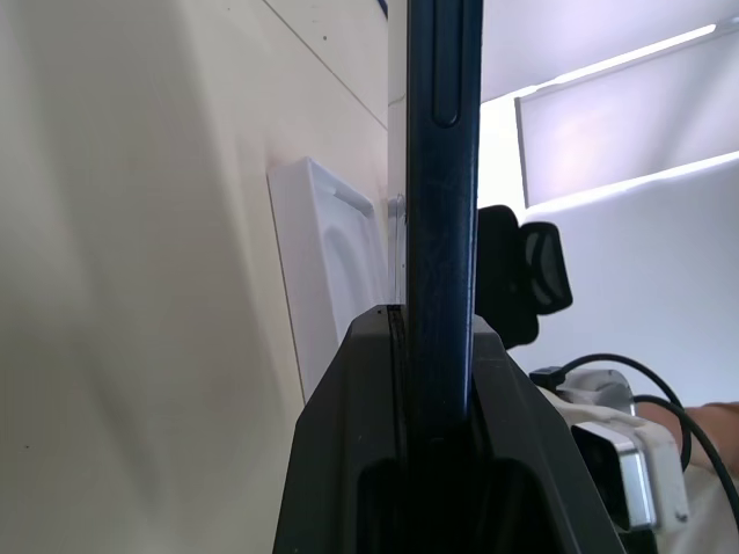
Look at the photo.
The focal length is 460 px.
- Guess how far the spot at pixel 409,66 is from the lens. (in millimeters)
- 64 millimeters.
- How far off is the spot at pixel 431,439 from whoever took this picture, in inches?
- Approximately 2.5 inches.
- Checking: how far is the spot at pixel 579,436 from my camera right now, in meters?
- It's about 0.214 meters away.
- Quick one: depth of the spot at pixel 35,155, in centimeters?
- Estimated at 12.1 centimeters.
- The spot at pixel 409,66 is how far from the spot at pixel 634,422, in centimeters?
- Around 21.7 centimeters.
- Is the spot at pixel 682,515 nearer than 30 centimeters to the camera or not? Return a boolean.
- True
